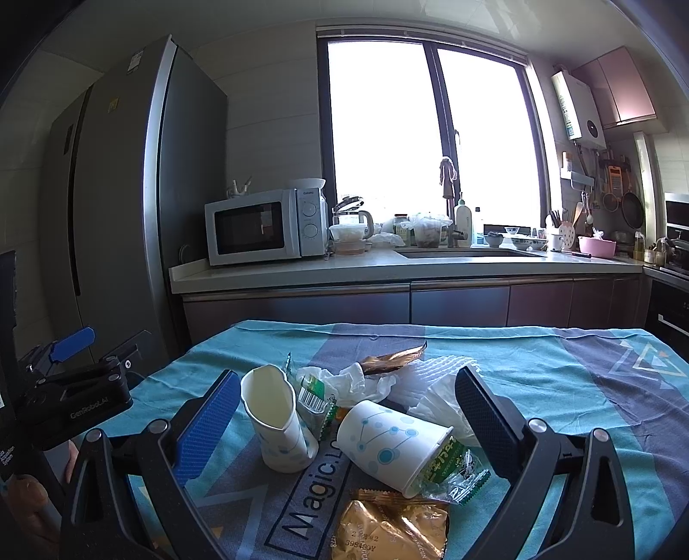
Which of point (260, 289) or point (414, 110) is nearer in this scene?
point (260, 289)

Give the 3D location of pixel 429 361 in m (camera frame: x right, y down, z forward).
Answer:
(0.095, 0.072, 0.287)

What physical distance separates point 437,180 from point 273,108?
0.951m

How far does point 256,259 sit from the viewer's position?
90.0 cm

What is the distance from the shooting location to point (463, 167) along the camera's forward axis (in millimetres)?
1267

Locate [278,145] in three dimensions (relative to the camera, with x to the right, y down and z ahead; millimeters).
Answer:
(-337, -755, 1119)

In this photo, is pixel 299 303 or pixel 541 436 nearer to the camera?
pixel 541 436

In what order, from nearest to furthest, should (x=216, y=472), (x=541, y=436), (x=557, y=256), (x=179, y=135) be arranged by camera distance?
(x=541, y=436)
(x=216, y=472)
(x=179, y=135)
(x=557, y=256)

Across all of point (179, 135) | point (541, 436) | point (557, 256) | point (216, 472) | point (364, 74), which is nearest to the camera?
point (541, 436)

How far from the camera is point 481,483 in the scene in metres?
0.141

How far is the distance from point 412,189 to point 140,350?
54.91 inches

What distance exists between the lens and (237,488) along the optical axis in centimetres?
16.5

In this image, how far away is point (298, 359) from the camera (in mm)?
392

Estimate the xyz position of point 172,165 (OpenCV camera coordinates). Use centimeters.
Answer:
(-60.7, -46.5, 68.9)

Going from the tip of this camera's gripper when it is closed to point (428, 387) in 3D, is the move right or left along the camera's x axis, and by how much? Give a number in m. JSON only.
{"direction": "right", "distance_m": 0.076}

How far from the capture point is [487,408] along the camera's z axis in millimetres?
79

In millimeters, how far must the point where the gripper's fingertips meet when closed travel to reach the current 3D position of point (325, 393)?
119

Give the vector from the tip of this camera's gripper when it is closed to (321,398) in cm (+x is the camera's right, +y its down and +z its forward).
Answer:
(-2.3, 5.4, 9.8)

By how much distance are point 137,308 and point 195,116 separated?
793 millimetres

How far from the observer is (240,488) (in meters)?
0.165

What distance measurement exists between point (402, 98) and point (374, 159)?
0.441 meters

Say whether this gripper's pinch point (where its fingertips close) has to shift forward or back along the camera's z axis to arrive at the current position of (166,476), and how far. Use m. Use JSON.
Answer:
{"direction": "back", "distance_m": 0.084}

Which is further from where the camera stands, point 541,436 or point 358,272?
point 358,272

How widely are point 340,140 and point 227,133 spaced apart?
0.610m

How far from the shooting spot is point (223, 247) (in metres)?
0.907

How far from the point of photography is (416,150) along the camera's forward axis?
1239 millimetres

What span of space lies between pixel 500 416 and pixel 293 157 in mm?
1327
